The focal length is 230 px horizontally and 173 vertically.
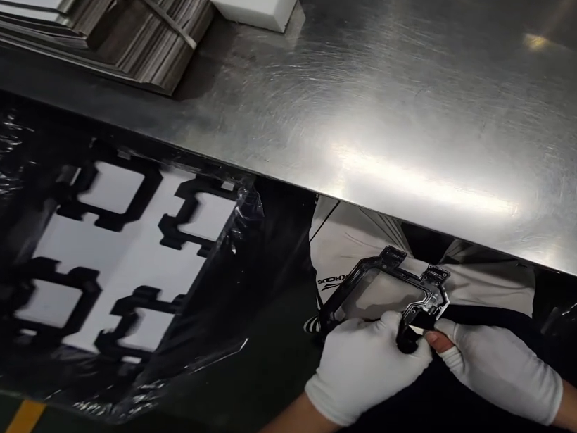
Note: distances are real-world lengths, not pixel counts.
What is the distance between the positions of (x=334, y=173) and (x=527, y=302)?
1.433ft

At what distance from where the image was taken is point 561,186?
14.2 centimetres

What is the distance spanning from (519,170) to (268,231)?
0.357 metres

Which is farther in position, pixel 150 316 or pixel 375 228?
pixel 150 316

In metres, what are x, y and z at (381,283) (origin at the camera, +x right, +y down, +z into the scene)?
(0.134, 0.143, 0.350)

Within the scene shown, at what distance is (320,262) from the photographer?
1.346 ft

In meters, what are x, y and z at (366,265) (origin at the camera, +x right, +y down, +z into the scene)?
(0.096, 0.090, 0.309)

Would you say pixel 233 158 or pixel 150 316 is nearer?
pixel 233 158

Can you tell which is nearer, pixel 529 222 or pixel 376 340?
pixel 529 222

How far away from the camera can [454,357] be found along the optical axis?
18.6 cm

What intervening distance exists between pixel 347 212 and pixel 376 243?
0.082m

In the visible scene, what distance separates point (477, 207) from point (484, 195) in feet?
0.062

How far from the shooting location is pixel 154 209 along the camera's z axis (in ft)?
1.952

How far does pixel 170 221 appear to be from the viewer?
55.9cm

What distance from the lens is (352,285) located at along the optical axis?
314 mm

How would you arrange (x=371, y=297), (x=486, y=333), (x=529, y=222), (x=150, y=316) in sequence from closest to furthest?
(x=529, y=222) < (x=486, y=333) < (x=371, y=297) < (x=150, y=316)

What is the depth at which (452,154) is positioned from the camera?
0.634 ft

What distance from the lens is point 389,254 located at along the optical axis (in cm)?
29.3

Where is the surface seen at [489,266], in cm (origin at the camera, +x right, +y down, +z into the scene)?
(33.9, 12.2, 31.0)

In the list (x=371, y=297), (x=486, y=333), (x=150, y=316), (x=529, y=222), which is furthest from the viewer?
(x=150, y=316)

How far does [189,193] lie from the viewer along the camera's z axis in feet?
1.832

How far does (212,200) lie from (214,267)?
0.178 m

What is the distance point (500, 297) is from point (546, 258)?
186 mm
